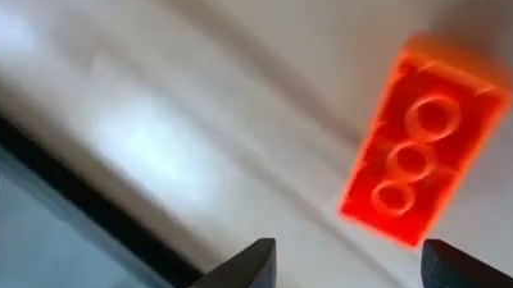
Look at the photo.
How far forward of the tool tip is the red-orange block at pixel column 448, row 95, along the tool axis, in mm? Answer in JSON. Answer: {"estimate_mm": 14}
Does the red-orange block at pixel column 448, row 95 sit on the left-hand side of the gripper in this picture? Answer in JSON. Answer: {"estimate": false}
